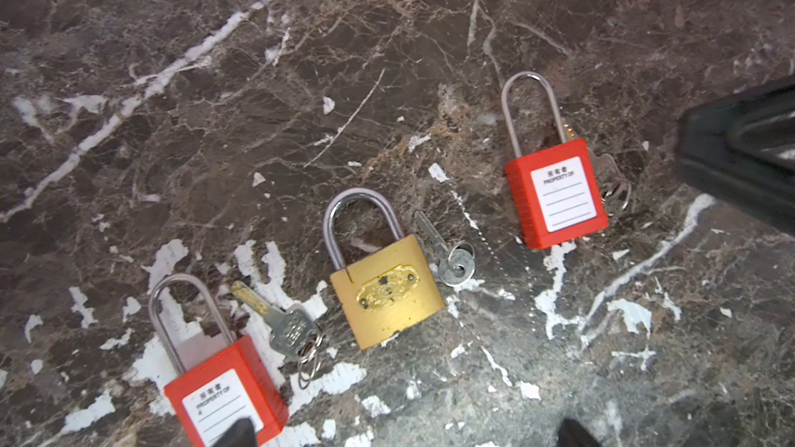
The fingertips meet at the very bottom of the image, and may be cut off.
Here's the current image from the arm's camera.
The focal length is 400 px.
How far does the hand need to go straight ahead to be even with the small key at pixel column 443, row 247 in mm?
125mm

Can you tell me the distance from the gripper's fingers to the red padlock at pixel column 225, row 400 in mm?
127mm

How far ahead of the fingertips is the brass padlock at pixel column 387, row 290, measured along the gripper's pointing direction in mm?
100mm

In order to align with the small key at pixel column 443, row 247, should the arm translate left or right?
right

